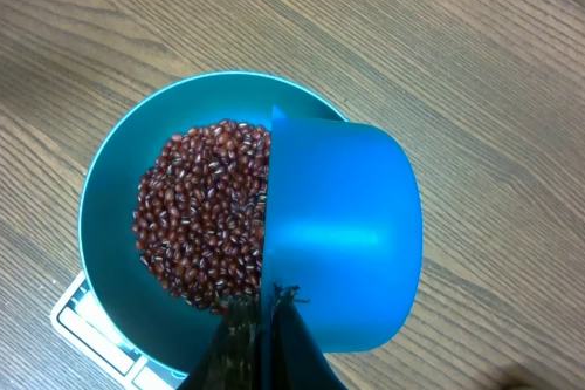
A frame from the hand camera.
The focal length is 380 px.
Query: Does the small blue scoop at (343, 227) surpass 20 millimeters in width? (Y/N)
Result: Y
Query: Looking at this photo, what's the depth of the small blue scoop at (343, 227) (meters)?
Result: 0.101 meters
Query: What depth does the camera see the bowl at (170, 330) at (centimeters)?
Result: 22.3 centimeters
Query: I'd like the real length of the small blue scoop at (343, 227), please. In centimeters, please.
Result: 7.0 centimeters
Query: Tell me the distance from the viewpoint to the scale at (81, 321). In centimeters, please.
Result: 28.0 centimeters
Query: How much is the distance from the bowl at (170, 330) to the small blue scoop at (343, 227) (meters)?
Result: 0.165 meters
